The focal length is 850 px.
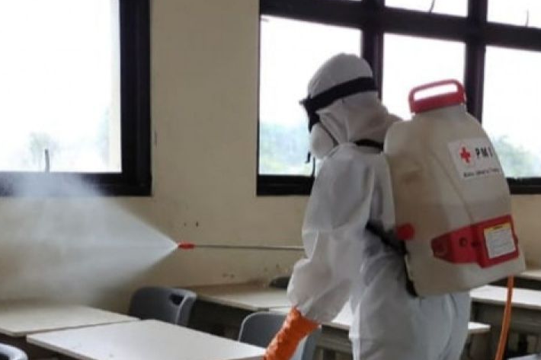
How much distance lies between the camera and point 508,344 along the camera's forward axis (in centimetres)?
472

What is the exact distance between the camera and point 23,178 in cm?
364

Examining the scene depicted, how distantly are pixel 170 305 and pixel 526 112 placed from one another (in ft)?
9.83

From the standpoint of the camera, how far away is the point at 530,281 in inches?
192

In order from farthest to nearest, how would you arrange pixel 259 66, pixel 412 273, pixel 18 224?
pixel 259 66 → pixel 18 224 → pixel 412 273

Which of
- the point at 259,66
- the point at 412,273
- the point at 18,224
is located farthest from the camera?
the point at 259,66

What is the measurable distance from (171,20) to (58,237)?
1121mm

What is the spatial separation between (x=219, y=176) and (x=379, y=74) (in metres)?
1.19

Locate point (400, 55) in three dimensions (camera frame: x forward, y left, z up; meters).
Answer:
(4.89, -0.75, 0.71)

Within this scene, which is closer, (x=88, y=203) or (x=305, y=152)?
(x=88, y=203)

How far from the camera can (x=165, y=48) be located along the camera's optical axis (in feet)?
13.0

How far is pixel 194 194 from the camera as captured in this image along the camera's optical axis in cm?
409

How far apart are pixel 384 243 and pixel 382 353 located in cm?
34

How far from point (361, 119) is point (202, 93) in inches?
58.5

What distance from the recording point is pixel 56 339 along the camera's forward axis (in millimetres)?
2841

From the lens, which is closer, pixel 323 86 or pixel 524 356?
pixel 323 86

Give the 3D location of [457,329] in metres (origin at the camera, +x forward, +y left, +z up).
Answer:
(2.76, -0.62, -0.49)

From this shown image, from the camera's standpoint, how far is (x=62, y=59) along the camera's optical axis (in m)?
3.81

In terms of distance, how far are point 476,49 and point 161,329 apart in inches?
118

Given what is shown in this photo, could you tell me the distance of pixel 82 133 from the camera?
12.7 ft

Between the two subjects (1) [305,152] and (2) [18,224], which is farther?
(1) [305,152]

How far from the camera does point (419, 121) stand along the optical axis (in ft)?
8.54

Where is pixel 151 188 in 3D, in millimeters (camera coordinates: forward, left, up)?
(3962, 553, -40)
